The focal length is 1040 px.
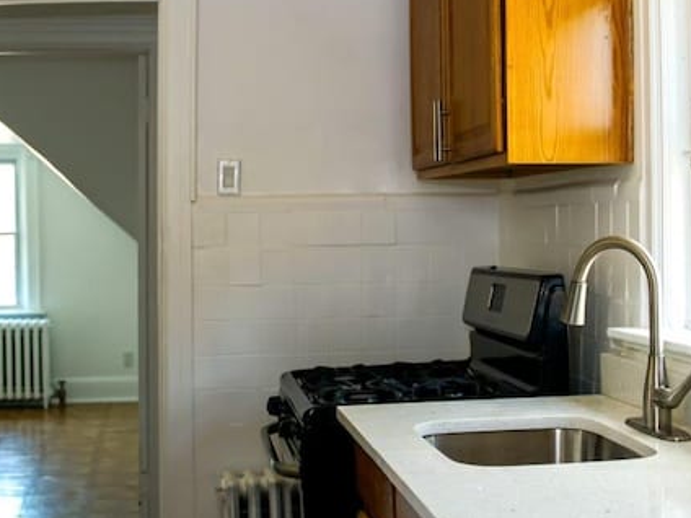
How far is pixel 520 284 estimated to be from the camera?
246 centimetres

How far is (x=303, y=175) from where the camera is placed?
3.06 metres

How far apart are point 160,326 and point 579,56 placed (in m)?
1.49

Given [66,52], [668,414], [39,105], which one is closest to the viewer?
[668,414]

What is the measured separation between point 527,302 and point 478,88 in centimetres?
50

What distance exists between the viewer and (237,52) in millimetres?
3028

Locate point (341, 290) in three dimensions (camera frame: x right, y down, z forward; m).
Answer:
(-0.01, 0.09, 3.08)

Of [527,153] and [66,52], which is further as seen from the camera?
[66,52]

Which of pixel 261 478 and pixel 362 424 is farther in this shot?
pixel 261 478

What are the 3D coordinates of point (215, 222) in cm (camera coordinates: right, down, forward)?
(-37, -11, 303)

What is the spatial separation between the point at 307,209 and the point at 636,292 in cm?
113

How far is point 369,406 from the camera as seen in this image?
7.39 feet

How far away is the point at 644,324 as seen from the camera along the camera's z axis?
2195mm

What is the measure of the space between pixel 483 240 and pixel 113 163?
2.40 m

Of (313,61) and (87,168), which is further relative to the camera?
(87,168)

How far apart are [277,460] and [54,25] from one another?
1755 millimetres

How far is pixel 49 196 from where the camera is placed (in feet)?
26.5

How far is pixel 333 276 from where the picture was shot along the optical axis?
3.07m

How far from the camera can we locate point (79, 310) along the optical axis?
806cm

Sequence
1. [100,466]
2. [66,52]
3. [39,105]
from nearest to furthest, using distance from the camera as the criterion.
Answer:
1. [66,52]
2. [39,105]
3. [100,466]

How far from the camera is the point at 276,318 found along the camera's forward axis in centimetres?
305

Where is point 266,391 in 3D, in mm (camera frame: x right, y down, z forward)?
(-228, 385, 3041)

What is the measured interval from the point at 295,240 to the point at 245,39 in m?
0.60
